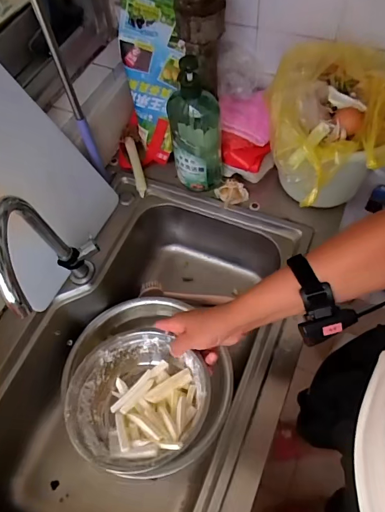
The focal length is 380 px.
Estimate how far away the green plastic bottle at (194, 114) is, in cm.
74.4
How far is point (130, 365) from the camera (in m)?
0.477
